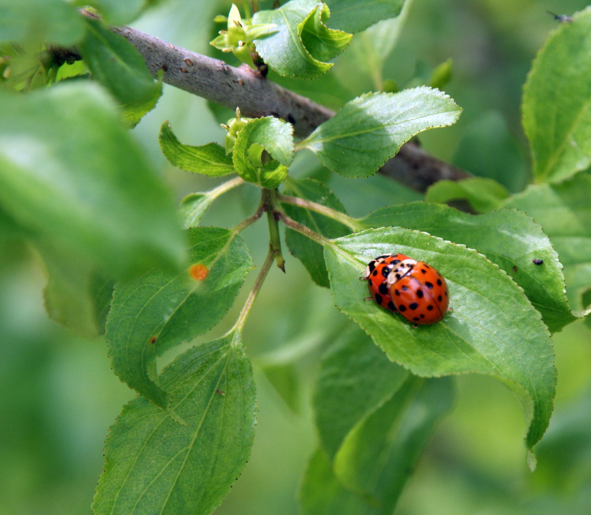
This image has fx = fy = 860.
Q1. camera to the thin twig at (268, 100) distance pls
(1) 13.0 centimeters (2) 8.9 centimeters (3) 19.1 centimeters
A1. (2) 8.9 centimeters

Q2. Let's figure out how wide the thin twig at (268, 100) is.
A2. 0.4 centimeters

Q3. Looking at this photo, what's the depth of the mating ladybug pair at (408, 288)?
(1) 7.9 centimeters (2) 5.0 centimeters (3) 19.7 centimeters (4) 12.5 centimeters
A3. (1) 7.9 centimeters

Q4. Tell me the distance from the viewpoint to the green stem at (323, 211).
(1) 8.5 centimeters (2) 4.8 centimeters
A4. (1) 8.5 centimeters

